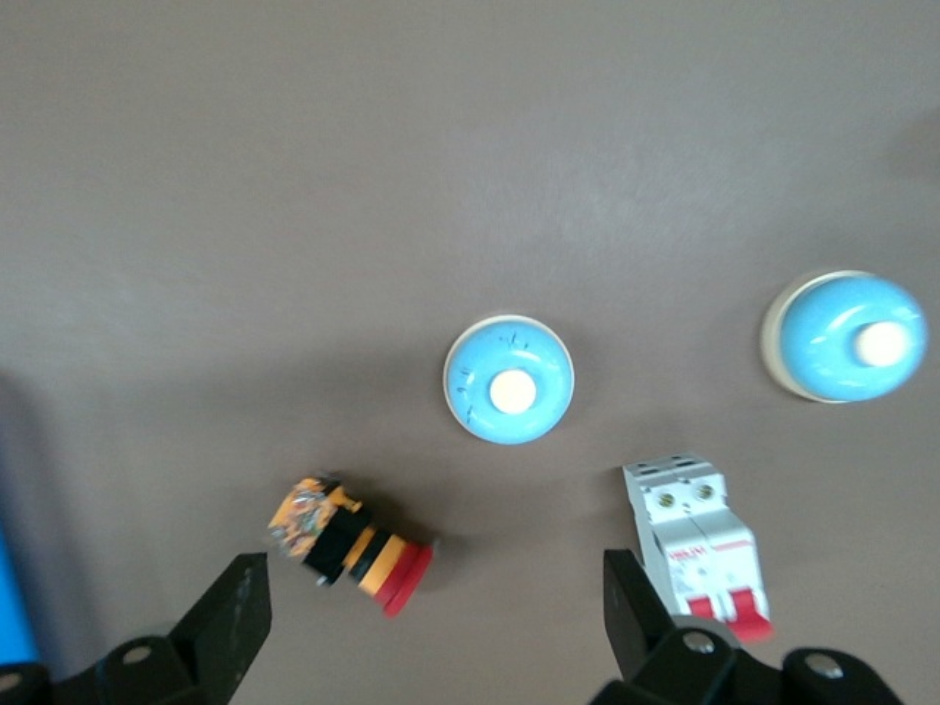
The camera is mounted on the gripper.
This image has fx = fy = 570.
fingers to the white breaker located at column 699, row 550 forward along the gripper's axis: 0.064 metres
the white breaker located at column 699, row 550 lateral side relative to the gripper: right
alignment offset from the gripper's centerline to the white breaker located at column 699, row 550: 0.104 metres to the right, 0.028 metres down
